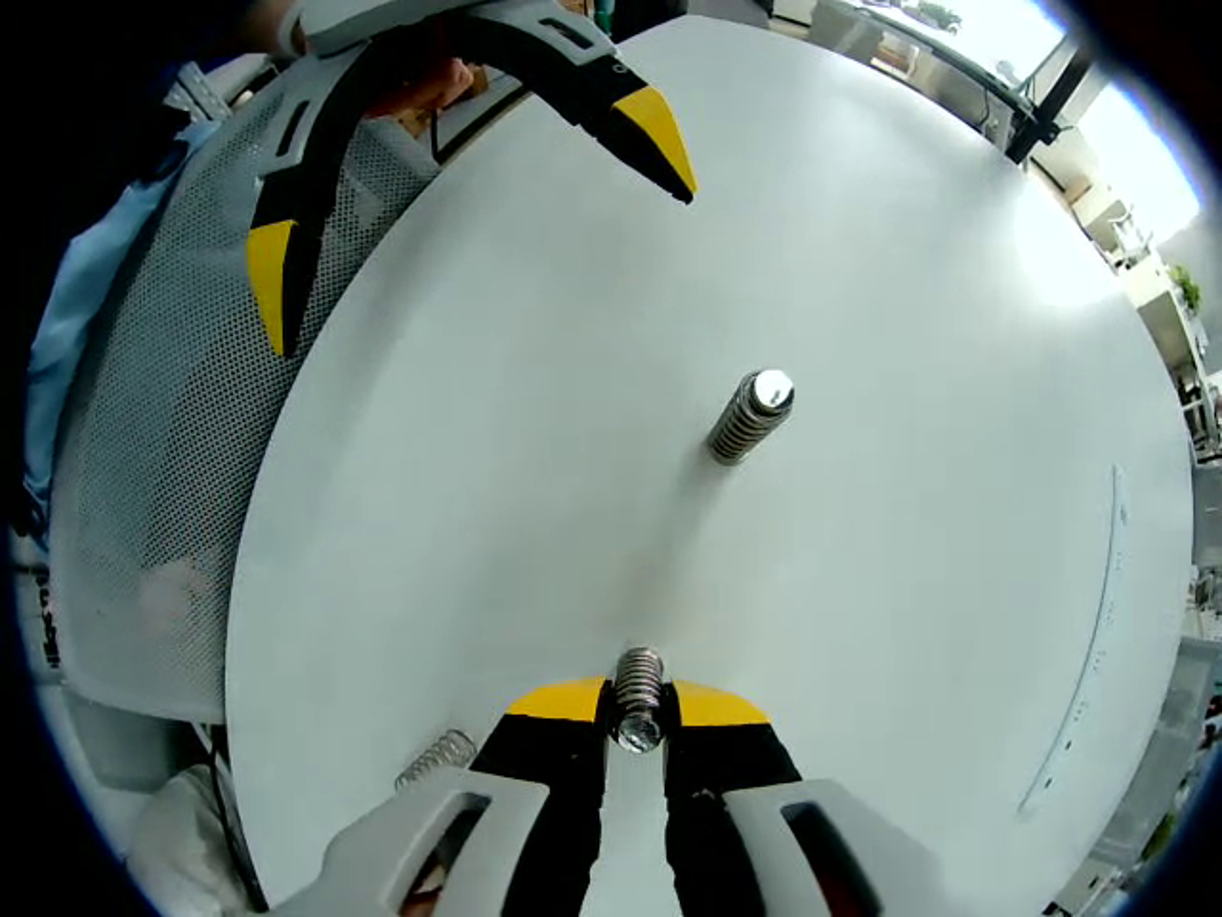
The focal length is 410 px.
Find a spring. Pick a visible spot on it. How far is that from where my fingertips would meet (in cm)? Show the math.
Where the fingertips would meet: pixel (641, 671), depth ≈ 12.5 cm
Spring: pixel (760, 402), depth ≈ 10.1 cm
Ahead = object depth - fingertip depth = 10.1 - 12.5 = -2.4 cm
Right of the fingertips ≈ 3.0 cm
Down from the fingertips ≈ -8.4 cm
Total distance = √(ahead² + right² + down²) = √((-2.4)² + 3.0² + (-8.4)²) = 9.2 cm
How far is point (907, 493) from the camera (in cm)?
15.5
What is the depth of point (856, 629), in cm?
14.7
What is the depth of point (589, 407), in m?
0.16
